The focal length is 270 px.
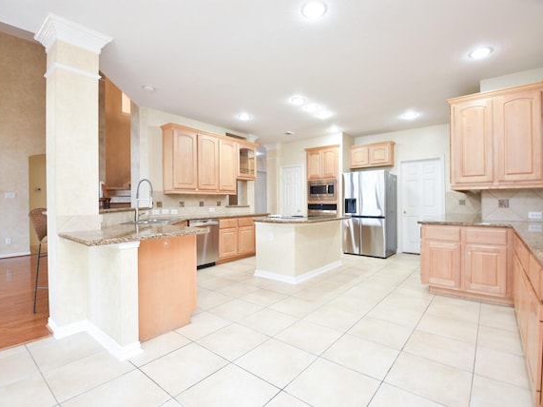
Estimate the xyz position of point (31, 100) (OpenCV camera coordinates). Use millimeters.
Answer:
(-4872, -2101, 5580)

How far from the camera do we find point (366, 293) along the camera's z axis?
3151 millimetres

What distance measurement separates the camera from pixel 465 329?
7.39 feet

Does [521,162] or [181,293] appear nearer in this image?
[181,293]

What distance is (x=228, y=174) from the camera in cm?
514

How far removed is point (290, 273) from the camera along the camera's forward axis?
3.60 m

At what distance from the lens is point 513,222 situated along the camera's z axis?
2.84 metres

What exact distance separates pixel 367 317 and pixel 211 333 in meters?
1.42

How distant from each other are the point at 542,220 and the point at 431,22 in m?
2.49

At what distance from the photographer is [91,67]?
2.36 metres

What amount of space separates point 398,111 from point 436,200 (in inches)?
79.2

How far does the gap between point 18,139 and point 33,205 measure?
4.52ft

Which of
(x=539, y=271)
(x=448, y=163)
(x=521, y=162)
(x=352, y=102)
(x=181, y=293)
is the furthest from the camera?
(x=448, y=163)

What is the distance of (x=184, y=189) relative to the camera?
445 cm

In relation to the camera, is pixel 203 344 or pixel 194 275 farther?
pixel 194 275

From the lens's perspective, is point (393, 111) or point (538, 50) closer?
point (538, 50)

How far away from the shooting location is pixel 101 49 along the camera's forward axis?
259cm

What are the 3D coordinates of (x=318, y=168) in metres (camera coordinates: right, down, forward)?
(1.07, -0.79, 6.10)

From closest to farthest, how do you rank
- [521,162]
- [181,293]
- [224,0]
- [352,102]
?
[224,0] < [181,293] < [521,162] < [352,102]

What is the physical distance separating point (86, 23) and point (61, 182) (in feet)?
4.28

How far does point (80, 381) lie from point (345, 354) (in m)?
1.70

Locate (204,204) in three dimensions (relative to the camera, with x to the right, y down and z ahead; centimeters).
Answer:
(-128, 3, 521)

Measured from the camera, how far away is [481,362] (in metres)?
1.78
